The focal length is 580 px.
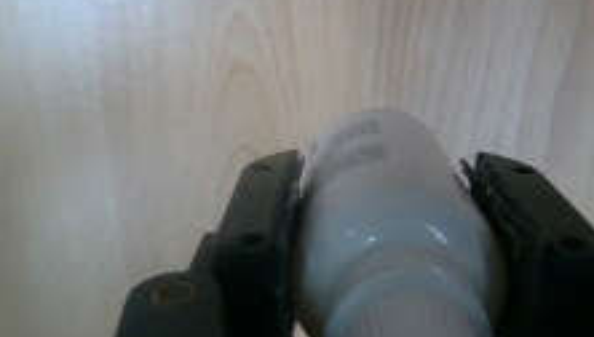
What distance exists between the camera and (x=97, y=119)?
0.655 feet

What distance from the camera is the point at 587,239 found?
2.91 inches

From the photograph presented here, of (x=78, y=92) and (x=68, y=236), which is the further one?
(x=68, y=236)

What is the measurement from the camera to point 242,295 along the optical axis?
0.252ft

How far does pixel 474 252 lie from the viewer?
0.261 feet

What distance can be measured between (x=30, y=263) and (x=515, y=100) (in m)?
0.188

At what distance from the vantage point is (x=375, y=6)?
0.186 meters

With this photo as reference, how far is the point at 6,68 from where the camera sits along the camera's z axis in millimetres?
191

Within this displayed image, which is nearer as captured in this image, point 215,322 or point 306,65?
point 215,322

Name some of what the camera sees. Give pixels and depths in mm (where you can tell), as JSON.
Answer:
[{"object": "table", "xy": [94, 57], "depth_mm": 190}, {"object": "small white bottle", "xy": [400, 258]}]

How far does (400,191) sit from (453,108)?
13.0 centimetres

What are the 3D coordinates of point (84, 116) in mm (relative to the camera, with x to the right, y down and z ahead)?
(-71, -17, 199)

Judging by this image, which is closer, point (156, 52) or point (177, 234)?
point (156, 52)

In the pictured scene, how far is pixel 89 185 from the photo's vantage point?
21.0cm

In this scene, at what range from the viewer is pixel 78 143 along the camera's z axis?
203 millimetres

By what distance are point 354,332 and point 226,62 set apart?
13.8 centimetres

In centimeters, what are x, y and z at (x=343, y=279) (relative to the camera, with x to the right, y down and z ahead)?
(0.6, 1.5, 7.7)
